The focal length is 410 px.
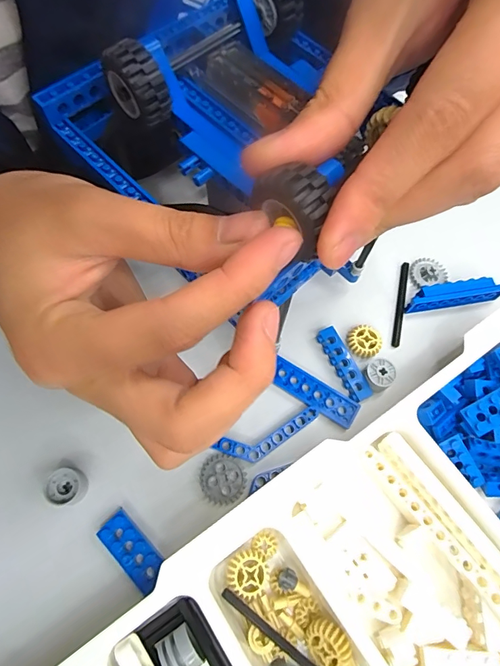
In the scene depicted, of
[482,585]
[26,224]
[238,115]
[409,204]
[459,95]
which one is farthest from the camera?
[482,585]

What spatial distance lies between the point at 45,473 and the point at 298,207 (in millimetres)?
195

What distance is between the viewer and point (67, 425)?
0.224 metres

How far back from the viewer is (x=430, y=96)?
0.095 meters

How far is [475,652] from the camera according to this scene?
7.19 inches

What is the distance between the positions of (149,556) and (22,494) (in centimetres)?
7.6

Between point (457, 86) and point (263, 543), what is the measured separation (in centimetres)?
19.7

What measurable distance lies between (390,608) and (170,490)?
0.122m

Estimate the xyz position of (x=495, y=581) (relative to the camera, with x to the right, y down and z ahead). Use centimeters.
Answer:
(11.2, 11.4, 18.6)

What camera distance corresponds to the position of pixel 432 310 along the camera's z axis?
26.4 centimetres

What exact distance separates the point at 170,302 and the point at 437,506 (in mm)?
169

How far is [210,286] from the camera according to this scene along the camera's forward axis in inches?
4.57

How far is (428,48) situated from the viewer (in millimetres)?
121

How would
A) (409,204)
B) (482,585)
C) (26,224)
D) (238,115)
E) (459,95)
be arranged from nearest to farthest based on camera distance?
(459,95), (409,204), (26,224), (238,115), (482,585)

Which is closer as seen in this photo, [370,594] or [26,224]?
[26,224]

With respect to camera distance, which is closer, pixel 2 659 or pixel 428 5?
pixel 428 5

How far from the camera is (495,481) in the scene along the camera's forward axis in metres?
0.214

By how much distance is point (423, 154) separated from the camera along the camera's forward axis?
0.101 meters

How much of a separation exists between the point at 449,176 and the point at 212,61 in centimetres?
11.5

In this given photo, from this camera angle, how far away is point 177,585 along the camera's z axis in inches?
6.86

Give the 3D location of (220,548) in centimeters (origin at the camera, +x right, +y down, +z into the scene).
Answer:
(-1.3, 9.6, 18.2)

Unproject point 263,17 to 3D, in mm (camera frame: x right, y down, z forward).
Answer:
(6, -138, 178)

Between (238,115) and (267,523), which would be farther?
(267,523)
